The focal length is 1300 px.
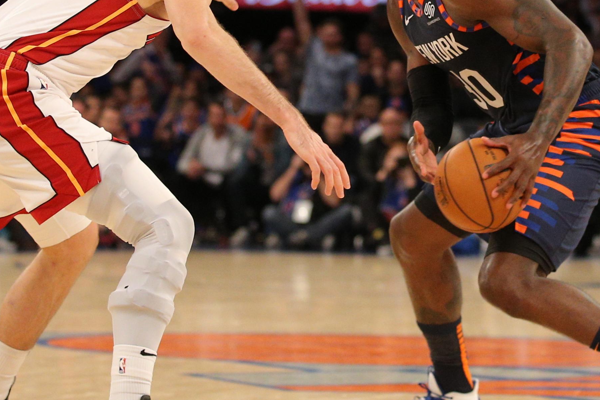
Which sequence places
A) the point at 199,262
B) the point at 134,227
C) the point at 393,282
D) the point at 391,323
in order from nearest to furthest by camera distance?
the point at 134,227, the point at 391,323, the point at 393,282, the point at 199,262

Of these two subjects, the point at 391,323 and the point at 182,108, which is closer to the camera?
the point at 391,323

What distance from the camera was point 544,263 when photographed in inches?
172

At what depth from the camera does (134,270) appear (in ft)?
12.8

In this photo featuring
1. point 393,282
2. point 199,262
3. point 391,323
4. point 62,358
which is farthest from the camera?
point 199,262

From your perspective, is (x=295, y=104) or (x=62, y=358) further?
(x=295, y=104)

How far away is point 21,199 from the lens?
4043 mm

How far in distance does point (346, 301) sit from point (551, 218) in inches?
180

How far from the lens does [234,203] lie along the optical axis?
586 inches

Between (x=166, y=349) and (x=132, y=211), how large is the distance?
2.59 m

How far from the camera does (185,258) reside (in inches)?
159

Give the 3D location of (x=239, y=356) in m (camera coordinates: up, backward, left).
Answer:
(-0.74, -6.24, 0.29)

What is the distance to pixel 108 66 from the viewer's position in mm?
4228

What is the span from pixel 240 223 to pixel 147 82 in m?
2.38

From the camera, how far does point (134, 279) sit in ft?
12.8

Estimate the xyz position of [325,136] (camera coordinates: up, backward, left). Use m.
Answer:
(0.69, -14.18, -0.28)

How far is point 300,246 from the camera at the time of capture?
14448mm

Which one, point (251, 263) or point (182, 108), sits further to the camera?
point (182, 108)

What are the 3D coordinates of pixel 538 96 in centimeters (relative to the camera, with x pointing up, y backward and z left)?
(36, -458, -84)

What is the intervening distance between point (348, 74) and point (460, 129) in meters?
1.68

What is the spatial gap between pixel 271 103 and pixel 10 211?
0.96 metres

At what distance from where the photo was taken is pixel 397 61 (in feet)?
50.1

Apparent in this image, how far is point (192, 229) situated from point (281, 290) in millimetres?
5608
